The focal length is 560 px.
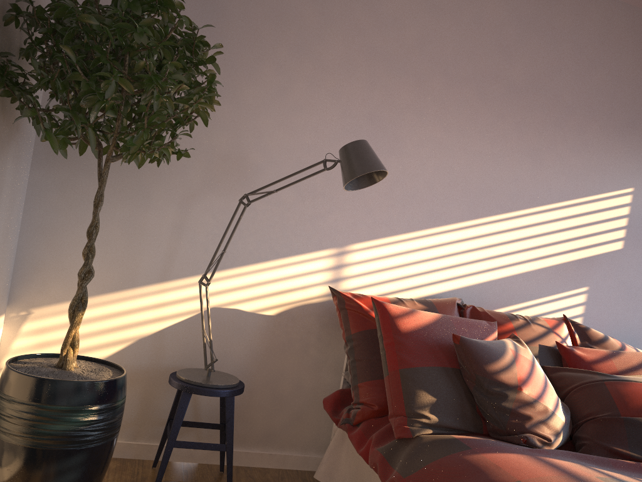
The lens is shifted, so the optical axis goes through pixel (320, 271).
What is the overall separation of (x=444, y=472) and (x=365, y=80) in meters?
1.96

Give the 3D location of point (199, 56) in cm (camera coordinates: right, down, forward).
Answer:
(-46, -81, 210)

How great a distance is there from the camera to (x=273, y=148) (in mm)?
2771

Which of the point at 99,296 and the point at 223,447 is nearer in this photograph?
the point at 223,447

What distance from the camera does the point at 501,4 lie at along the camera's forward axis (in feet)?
10.0

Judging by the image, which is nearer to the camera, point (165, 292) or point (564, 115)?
point (165, 292)

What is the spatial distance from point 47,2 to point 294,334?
184cm

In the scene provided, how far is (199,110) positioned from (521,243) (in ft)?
6.66

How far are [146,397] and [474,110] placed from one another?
7.49 feet

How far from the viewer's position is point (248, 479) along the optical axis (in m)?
2.67

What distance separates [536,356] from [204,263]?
1.70m

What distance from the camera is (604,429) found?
225 centimetres

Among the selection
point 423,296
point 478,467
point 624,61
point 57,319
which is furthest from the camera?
point 624,61

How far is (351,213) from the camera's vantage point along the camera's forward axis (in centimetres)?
290

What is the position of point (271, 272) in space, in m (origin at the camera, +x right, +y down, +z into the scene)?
(-0.25, 0.01, 2.80)

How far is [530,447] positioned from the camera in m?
2.20

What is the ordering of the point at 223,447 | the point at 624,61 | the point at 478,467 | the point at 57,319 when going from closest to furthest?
the point at 478,467
the point at 223,447
the point at 57,319
the point at 624,61

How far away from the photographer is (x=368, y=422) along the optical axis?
94.9 inches

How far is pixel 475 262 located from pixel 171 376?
5.74 feet

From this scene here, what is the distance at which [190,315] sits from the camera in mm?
2710

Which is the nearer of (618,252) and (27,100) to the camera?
(27,100)

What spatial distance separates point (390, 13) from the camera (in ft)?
9.49

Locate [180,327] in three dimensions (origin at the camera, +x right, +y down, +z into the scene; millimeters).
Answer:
(-682, 271, 2701)
